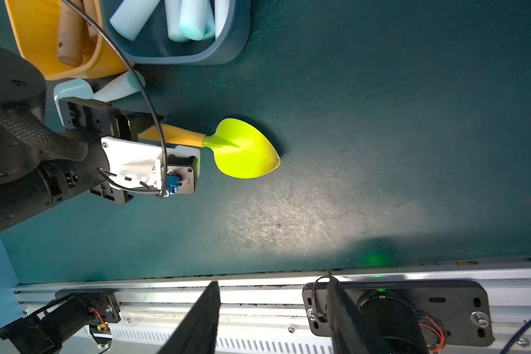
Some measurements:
**Question:** How far ahead, along the approach direction, is the lime-green shovel from the gripper fingers (millimeters)? Roughly is fine. Return JSON.
**Answer:** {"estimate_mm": 191}

**Question:** am i left of the lime-green shovel
Return JSON.
**Answer:** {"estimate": false}

